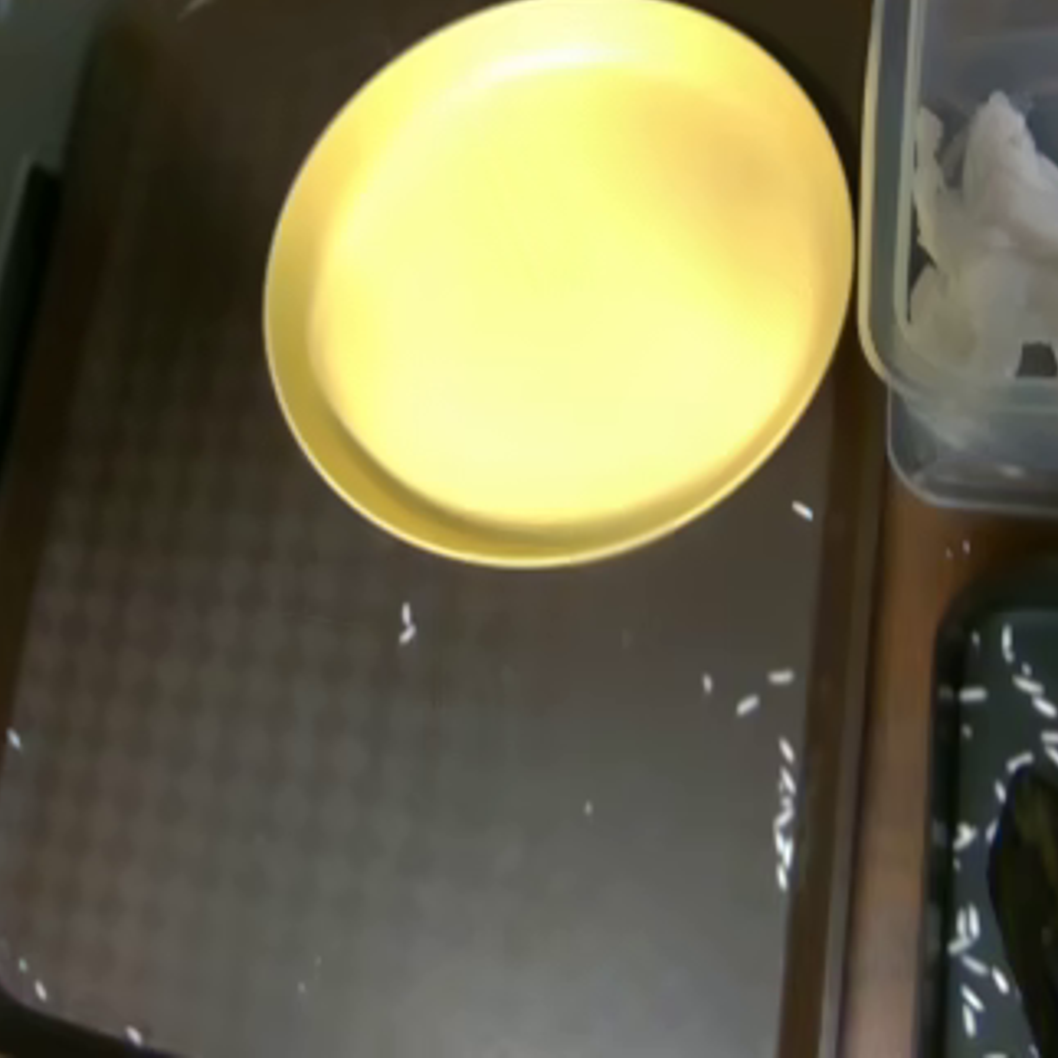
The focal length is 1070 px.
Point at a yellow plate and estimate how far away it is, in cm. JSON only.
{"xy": [558, 273], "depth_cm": 34.3}
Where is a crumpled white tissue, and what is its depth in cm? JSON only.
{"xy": [1010, 244], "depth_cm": 27.8}
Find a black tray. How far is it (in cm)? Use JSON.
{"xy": [1053, 699], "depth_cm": 27.0}
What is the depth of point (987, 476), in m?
0.282
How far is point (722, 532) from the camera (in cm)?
30.8
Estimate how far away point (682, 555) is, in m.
0.311
